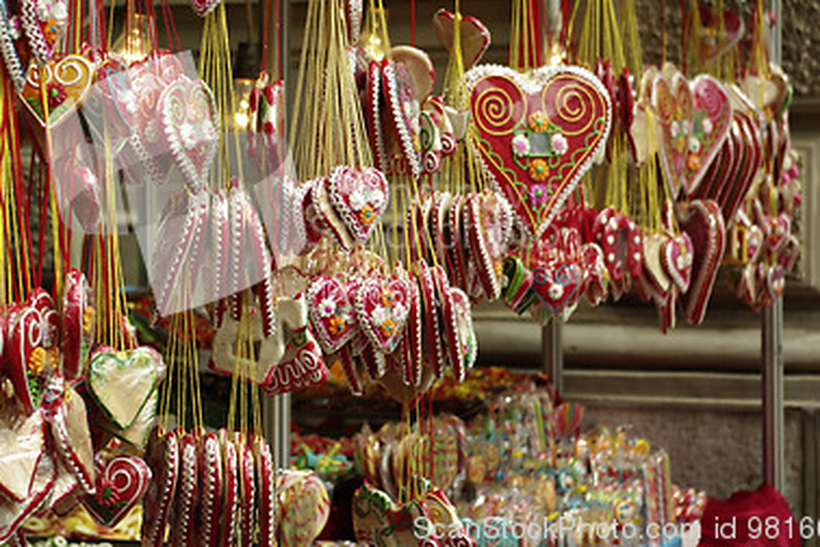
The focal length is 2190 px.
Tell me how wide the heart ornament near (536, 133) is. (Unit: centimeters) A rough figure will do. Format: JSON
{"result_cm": 16}

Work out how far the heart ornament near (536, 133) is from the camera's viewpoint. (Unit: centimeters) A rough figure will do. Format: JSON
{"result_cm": 252}

